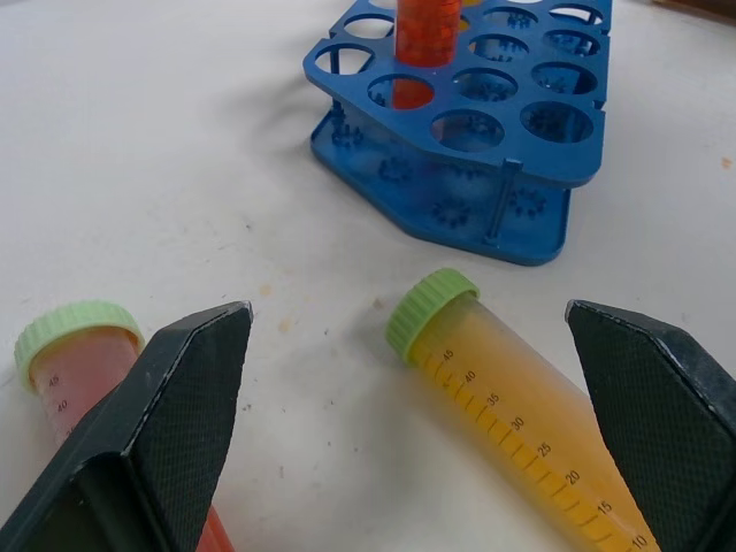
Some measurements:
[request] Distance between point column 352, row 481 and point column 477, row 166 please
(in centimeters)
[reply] around 11.4 centimeters
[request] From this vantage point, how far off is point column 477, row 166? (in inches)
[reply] around 6.4 inches
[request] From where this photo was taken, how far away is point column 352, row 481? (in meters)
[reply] around 0.131 meters
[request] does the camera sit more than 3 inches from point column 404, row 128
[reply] yes
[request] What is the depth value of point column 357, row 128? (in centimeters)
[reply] around 21.8 centimeters
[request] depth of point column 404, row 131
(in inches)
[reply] around 6.8 inches
